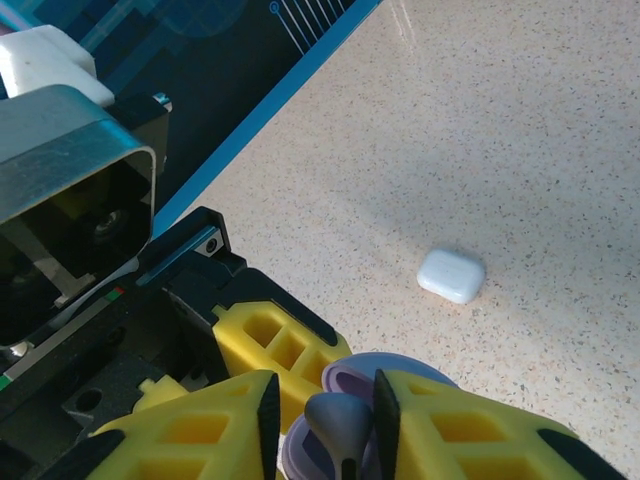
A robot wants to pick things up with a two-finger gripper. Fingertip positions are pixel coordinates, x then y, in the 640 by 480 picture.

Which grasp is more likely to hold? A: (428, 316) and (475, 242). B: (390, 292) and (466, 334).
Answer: A

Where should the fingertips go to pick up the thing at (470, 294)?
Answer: [[435, 307], [466, 250]]

